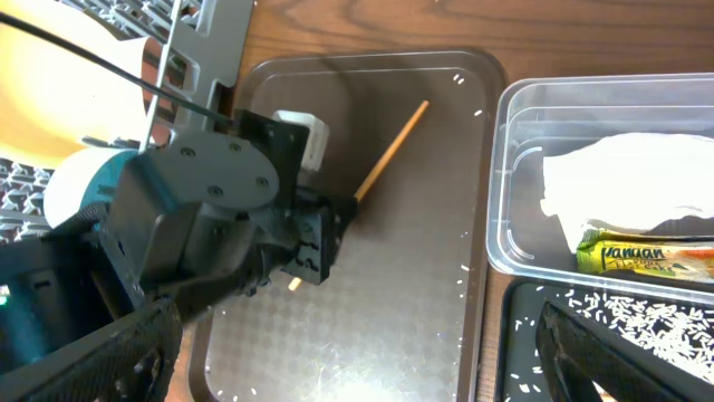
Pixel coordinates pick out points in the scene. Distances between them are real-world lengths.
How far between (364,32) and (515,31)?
159mm

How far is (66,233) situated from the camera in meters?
0.200

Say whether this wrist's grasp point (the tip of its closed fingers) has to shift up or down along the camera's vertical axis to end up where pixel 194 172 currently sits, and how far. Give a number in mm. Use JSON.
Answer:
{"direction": "up", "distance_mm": 48}

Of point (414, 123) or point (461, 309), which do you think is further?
point (414, 123)

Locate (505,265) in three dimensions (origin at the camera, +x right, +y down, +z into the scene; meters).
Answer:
(0.134, 0.058, 0.317)

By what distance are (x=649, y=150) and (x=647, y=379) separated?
285 mm

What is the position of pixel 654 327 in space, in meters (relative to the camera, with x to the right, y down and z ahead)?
(0.232, 0.099, 0.277)

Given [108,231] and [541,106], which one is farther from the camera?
[541,106]

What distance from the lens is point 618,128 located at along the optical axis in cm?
29.8

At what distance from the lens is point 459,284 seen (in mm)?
329

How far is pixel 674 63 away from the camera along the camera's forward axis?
0.304 metres

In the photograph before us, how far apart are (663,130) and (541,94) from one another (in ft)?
0.328

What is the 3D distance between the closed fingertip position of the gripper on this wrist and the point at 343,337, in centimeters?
28.1

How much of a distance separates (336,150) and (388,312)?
0.176 metres

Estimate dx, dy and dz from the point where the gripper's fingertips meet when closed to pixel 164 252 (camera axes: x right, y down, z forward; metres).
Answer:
(-0.087, -0.010, 0.071)

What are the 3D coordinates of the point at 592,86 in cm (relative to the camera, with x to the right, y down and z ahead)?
(18.1, -8.5, 27.1)

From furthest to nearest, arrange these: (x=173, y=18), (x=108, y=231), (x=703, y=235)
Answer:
1. (x=173, y=18)
2. (x=703, y=235)
3. (x=108, y=231)

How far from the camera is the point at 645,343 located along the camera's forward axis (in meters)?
0.277

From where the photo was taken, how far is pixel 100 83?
366 millimetres

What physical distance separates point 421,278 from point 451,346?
0.212ft

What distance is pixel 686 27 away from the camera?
0.306 meters

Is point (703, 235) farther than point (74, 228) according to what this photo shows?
Yes

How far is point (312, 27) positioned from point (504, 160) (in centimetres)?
27.4

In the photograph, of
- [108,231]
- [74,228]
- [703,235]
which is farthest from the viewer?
[703,235]

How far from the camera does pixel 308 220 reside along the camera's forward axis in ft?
0.896

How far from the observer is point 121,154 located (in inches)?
14.04

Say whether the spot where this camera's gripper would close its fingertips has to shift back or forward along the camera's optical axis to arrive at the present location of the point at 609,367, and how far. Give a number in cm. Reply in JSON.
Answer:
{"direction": "back", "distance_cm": 2.6}
